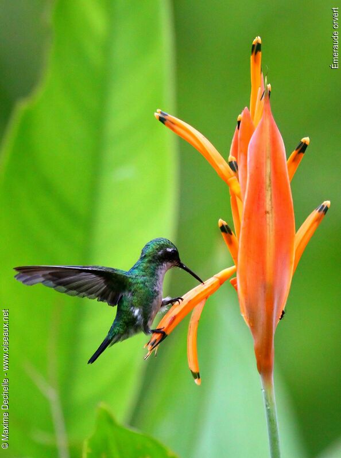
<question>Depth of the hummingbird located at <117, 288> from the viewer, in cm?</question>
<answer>I'd estimate 37.6 centimeters.</answer>
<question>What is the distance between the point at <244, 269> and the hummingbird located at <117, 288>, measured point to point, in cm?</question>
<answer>~8.6 centimeters</answer>
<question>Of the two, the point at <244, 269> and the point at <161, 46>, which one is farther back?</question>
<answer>The more distant is the point at <161, 46>.</answer>
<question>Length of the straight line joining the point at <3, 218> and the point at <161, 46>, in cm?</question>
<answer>I get 9.7 centimeters.</answer>
